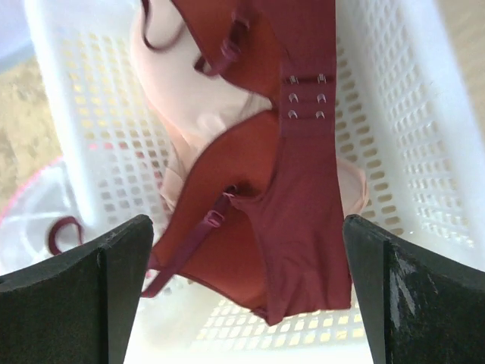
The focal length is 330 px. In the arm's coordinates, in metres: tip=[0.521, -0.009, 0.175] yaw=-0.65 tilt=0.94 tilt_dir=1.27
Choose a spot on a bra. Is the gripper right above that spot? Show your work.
Bra: pixel (287, 190)
Where the gripper would land: (298, 206)
Offset right in the image ≈ -0.008 m
Offset up in the image ≈ 0.011 m
Image right, in the arm's axes = (cos(yaw), sin(yaw)) = (cos(-0.65), sin(-0.65)) = (0.796, -0.605)
Image up, in the arm's axes = (-sin(yaw), cos(yaw)) = (0.605, 0.796)
Move = offset right × image right + offset up × image up = -0.008 × (0.796, -0.605) + 0.011 × (0.605, 0.796) = (0.000, 0.014) m
New position = tip + move = (0.521, -0.009) + (0.000, 0.014) = (0.521, 0.005) m
Length of the move = √(0.000² + 0.014²) = 0.014 m
Lined up (within 0.02 m)? 0.014 < 0.02, so yes
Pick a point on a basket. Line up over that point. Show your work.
Basket: pixel (423, 152)
Where the gripper would land: (298, 206)
Offset right in the image ≈ 0.075 m
Offset up in the image ≈ 0.034 m
Image right, in the arm's axes = (cos(yaw), sin(yaw)) = (cos(-0.65), sin(-0.65)) = (0.796, -0.605)
Image up, in the arm's axes = (-sin(yaw), cos(yaw)) = (0.605, 0.796)
Move = offset right × image right + offset up × image up = 0.075 × (0.796, -0.605) + 0.034 × (0.605, 0.796) = (0.080, -0.018) m
New position = tip + move = (0.521, -0.009) + (0.080, -0.018) = (0.601, -0.027) m
Length of the move = √(0.080² + (-0.018)²) = 0.082 m
Lined up already (within 0.02 m)? 0.082 ≥ 0.02, so no
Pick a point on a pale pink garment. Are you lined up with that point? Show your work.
Pale pink garment: pixel (177, 99)
Where the gripper would land: (298, 206)
Offset right in the image ≈ -0.121 m
Offset up in the image ≈ 0.090 m
Image right, in the arm's axes = (cos(yaw), sin(yaw)) = (cos(-0.65), sin(-0.65)) = (0.796, -0.605)
Image up, in the arm's axes = (-sin(yaw), cos(yaw)) = (0.605, 0.796)
Move = offset right × image right + offset up × image up = -0.121 × (0.796, -0.605) + 0.090 × (0.605, 0.796) = (-0.042, 0.145) m
New position = tip + move = (0.521, -0.009) + (-0.042, 0.145) = (0.479, 0.136) m
Length of the move = √((-0.042)² + 0.145²) = 0.151 m
Lined up (within 0.02 m)? 0.151 ≥ 0.02, so no
